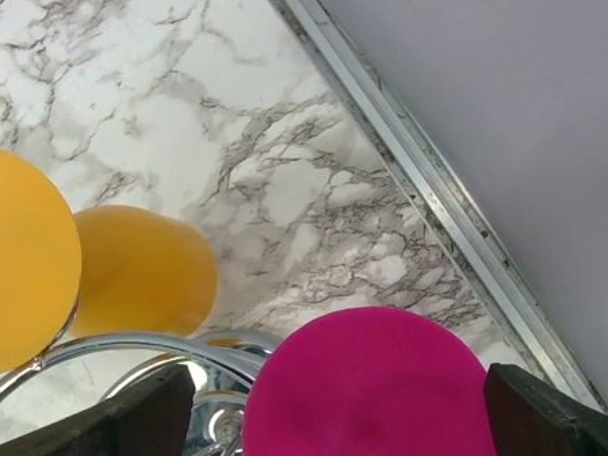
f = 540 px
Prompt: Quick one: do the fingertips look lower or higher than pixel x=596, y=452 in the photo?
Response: The fingertips are higher in the photo.

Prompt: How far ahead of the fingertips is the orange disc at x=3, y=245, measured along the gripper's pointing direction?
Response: The orange disc at x=3, y=245: 4.3 cm.

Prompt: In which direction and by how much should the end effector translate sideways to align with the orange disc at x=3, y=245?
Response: Close to 10.7 cm to the left.

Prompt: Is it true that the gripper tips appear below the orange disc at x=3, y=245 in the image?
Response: Yes.

